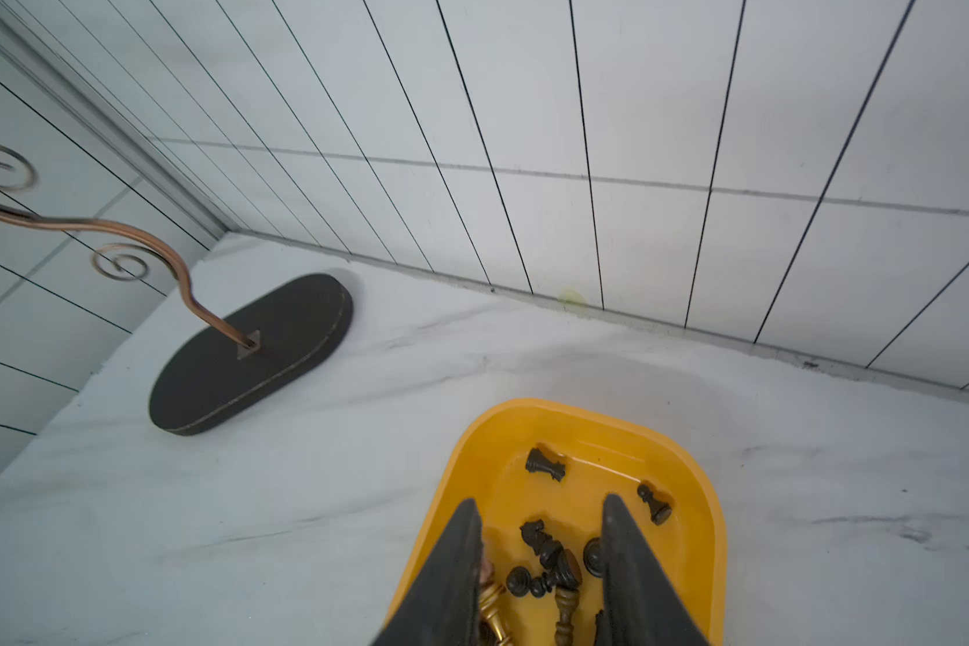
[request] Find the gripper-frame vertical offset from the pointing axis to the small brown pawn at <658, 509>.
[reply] down 14.7 cm
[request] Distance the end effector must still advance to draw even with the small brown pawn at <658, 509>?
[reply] 11.3 cm
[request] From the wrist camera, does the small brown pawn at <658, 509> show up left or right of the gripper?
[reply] right
